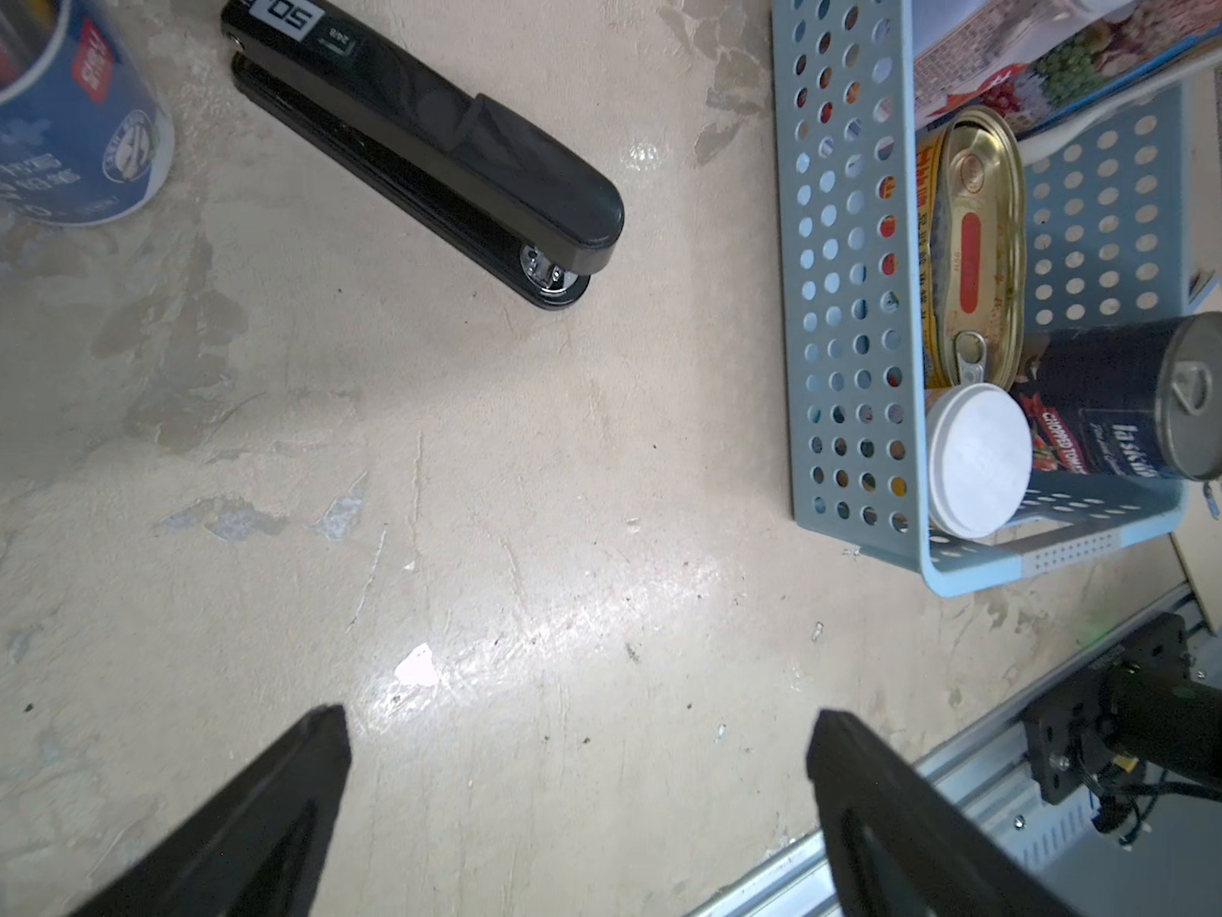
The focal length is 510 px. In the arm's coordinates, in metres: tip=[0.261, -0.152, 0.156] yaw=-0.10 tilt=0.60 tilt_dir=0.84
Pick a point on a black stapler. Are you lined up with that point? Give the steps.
Black stapler: pixel (463, 163)
Spot straight below the gripper: (467, 570)
Offset right in the picture ≈ -0.009 m
Offset up in the picture ≈ 0.140 m
Picture right, in the arm's axes = (cos(yaw), sin(yaw)) = (cos(-0.10), sin(-0.10)) = (0.995, -0.100)
Picture up, in the arm's axes = (-sin(yaw), cos(yaw)) = (0.100, 0.995)
Move = offset right × picture right + offset up × picture up = -0.009 × (0.995, -0.100) + 0.140 × (0.100, 0.995) = (0.005, 0.140) m
Target = tip + move = (0.261, -0.152) + (0.005, 0.140) = (0.266, -0.012) m
Distance to move = √(0.005² + 0.140²) = 0.140 m
Lined up (within 0.02 m)? 0.140 ≥ 0.02, so no
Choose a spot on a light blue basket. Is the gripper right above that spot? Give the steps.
Light blue basket: pixel (1105, 196)
Spot straight below the gripper: (467, 570)
Offset right in the picture ≈ 0.367 m
Offset up in the picture ≈ 0.190 m
Picture right, in the arm's axes = (cos(yaw), sin(yaw)) = (cos(-0.10), sin(-0.10)) = (0.995, -0.100)
Picture up, in the arm's axes = (-sin(yaw), cos(yaw)) = (0.100, 0.995)
Move = offset right × picture right + offset up × picture up = 0.367 × (0.995, -0.100) + 0.190 × (0.100, 0.995) = (0.384, 0.152) m
Target = tip + move = (0.261, -0.152) + (0.384, 0.152) = (0.645, 0.000) m
Distance to move = √(0.384² + 0.152²) = 0.413 m
Lined up (within 0.02 m)? 0.413 ≥ 0.02, so no
